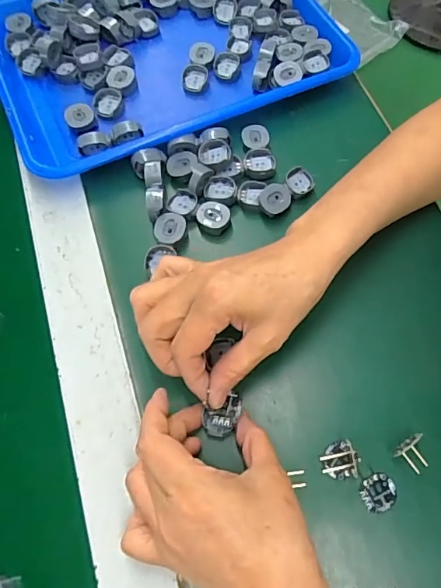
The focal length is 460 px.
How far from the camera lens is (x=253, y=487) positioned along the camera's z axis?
0.273 m

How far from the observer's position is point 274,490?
10.73 inches

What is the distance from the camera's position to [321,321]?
361mm

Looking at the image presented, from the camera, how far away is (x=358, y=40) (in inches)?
56.65

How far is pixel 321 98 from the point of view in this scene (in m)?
0.431

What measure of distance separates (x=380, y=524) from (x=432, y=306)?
6.43 inches

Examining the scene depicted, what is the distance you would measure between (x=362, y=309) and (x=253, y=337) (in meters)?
0.114

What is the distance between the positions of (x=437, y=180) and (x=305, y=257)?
148 mm

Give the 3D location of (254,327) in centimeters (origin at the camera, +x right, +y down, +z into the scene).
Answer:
(2.6, 2.0, 29.6)

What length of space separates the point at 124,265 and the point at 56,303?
5.9 cm

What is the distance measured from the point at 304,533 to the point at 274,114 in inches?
13.65

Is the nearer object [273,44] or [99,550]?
[99,550]

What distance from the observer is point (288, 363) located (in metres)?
0.353

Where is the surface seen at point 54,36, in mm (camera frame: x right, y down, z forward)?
(-159, -260, 472)

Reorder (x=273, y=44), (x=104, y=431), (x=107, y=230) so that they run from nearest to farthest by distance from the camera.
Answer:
(x=104, y=431) → (x=107, y=230) → (x=273, y=44)

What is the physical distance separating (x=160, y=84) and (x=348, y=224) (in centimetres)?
26.9

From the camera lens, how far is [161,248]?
390mm

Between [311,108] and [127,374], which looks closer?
[127,374]

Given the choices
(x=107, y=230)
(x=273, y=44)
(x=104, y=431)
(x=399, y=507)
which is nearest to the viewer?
(x=399, y=507)

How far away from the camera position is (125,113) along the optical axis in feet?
1.468

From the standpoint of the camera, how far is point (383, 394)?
33.7 centimetres

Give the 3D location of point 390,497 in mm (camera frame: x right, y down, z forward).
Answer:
(119, 137, 309)
